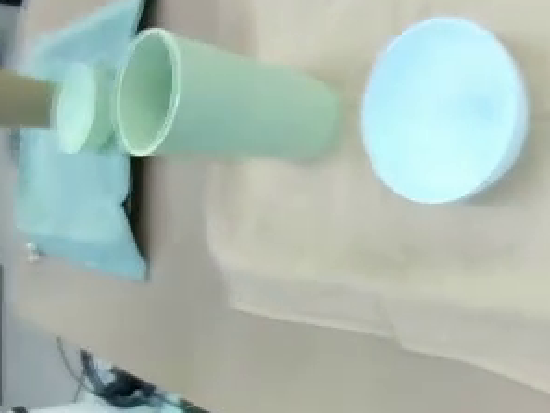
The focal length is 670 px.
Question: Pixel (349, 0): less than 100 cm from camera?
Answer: yes

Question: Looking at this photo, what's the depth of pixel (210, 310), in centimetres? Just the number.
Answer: 66.5

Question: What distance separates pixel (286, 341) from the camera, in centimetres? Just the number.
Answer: 57.6

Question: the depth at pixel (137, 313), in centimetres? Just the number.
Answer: 77.9

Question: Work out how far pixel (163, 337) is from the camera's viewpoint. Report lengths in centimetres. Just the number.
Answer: 72.9

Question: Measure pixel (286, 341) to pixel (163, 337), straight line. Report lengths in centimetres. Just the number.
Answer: 20.5

